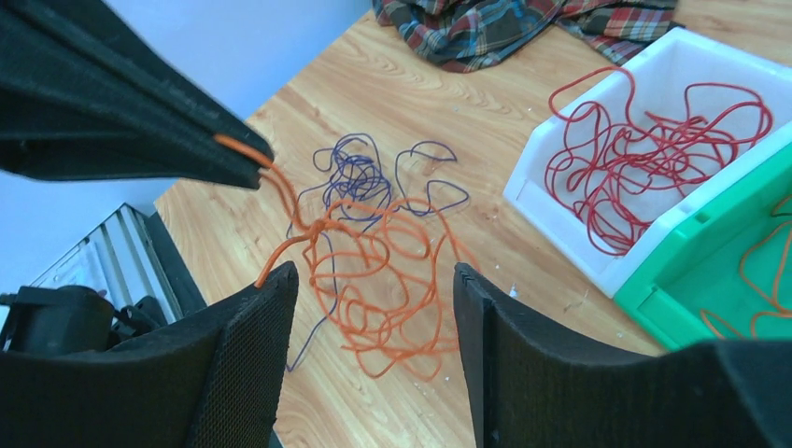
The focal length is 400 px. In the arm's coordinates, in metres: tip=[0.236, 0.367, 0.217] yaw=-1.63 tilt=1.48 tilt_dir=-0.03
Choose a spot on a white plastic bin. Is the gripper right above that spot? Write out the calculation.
White plastic bin: at (685, 60)
Where the gripper would land: (475, 389)
Error right in the picture: about 0.201 m
Error up in the picture: about 0.208 m
Picture right, in the arm's axes = (cos(yaw), sin(yaw)) = (cos(-1.63), sin(-1.63)) = (-0.059, -0.998)
Picture up, in the arm's axes = (-sin(yaw), cos(yaw)) = (0.998, -0.059)
Move = error right * picture right + error up * picture up = 0.201 * (-0.059, -0.998) + 0.208 * (0.998, -0.059) = (0.196, -0.213) m
Target = tip + move = (0.236, 0.367) + (0.196, -0.213) = (0.432, 0.154) m
Distance to move = sqrt(0.196^2 + (-0.213)^2) = 0.289 m
Lined up (within 0.02 m)? 0.289 >= 0.02, so no
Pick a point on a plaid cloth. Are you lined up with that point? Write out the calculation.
Plaid cloth: at (463, 33)
Where the gripper would land: (475, 389)
Error right in the picture: about 0.039 m (as if seen from straight overhead; perspective puts the point's pixel left of the landing spot)
Error up in the picture: about 0.394 m
Picture right, in the arm's axes = (cos(yaw), sin(yaw)) = (cos(-1.63), sin(-1.63)) = (-0.059, -0.998)
Picture up, in the arm's axes = (-sin(yaw), cos(yaw)) = (0.998, -0.059)
Move = error right * picture right + error up * picture up = 0.039 * (-0.059, -0.998) + 0.394 * (0.998, -0.059) = (0.391, -0.062) m
Target = tip + move = (0.236, 0.367) + (0.391, -0.062) = (0.627, 0.305) m
Distance to move = sqrt(0.391^2 + (-0.062)^2) = 0.396 m
Lined up (within 0.02 m)? 0.396 >= 0.02, so no
